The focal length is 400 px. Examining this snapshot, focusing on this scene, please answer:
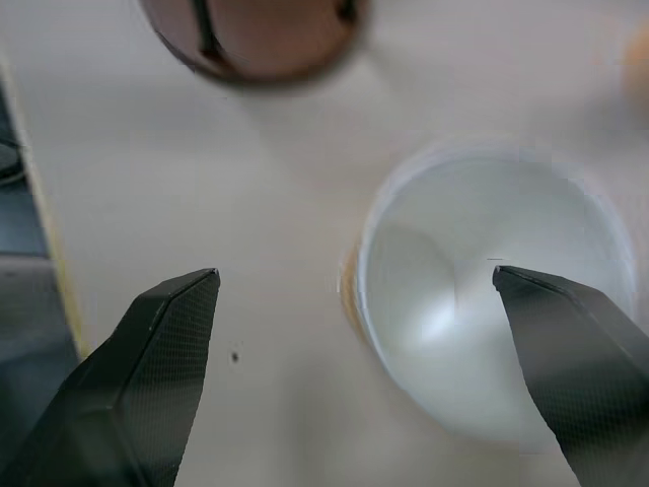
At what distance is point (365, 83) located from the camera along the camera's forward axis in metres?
0.19

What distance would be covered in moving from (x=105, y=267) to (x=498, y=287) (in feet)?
0.49

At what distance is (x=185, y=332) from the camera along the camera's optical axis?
79 mm

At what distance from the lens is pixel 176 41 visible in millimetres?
178

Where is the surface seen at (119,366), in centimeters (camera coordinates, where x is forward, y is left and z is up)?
(6.0, 3.0, -1.9)

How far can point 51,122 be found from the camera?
168 millimetres

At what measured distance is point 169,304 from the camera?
0.07m

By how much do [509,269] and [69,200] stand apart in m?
0.17

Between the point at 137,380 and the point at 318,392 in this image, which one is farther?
the point at 318,392

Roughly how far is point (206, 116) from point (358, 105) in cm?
7.1

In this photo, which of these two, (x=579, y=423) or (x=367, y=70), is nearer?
(x=579, y=423)

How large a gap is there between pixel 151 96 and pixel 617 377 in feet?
0.61

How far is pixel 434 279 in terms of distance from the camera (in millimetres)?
175

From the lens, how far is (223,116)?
0.18m

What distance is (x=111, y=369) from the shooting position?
60 mm

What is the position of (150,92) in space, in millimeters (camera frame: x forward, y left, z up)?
(176, 75, 67)

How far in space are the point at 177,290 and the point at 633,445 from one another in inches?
3.20

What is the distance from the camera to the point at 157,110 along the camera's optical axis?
176 mm

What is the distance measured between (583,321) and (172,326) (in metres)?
0.07

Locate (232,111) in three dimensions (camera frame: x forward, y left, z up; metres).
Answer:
(0.181, 0.039, 0.060)

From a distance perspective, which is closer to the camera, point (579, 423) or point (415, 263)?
point (579, 423)
